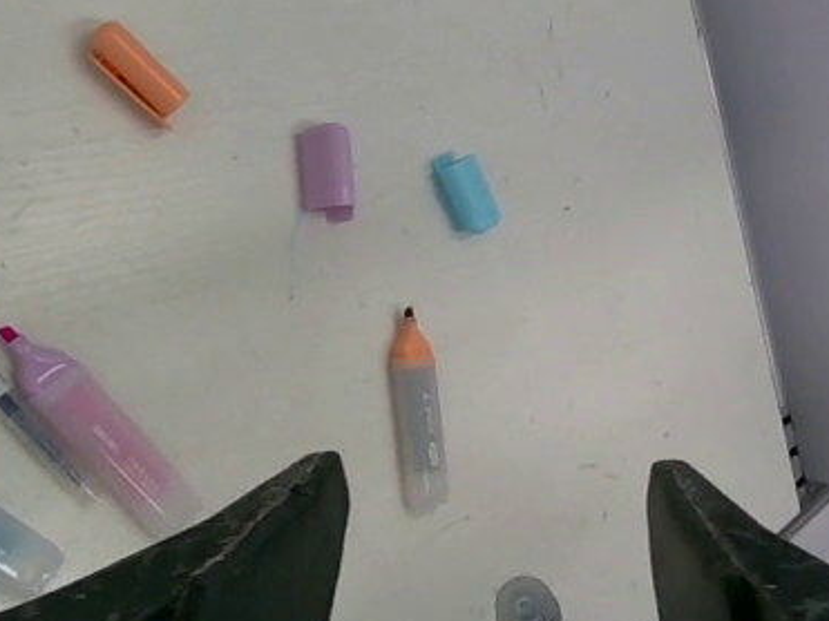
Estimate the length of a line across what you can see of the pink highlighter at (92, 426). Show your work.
Real size ≈ 2.5 cm
Opposite edges: (67, 450), (117, 405)
Apparent size = √((117 - 67)² + (450 - 405)²) = 67 px
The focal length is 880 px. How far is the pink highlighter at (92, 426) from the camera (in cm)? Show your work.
Distance = focal length · real size / apparent size = 880 · 2.5 / 67 = 32.8 cm
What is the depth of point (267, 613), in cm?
10.9
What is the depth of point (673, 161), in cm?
62.9
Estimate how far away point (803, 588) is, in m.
0.088
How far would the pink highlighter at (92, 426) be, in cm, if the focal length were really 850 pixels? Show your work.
Distance = focal length · real size / apparent size = 850 · 2.5 / 67 = 31.7 cm
